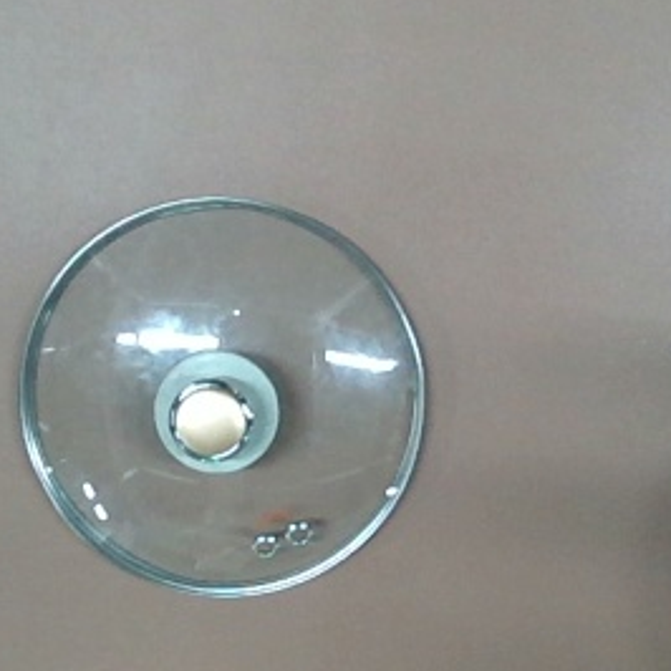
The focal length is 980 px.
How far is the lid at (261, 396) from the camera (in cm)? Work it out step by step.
Physical size ≈ 24.0 cm
Opposite edges: (21, 396), (422, 396)
Size in pixels = 422 - 21 = 401 px
Distance from the camera = focal length × physical size / size in pixels = 980 × 24.0 / 401 = 58.7 cm
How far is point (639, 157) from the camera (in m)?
0.569
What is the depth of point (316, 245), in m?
0.574
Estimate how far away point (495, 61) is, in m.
0.563
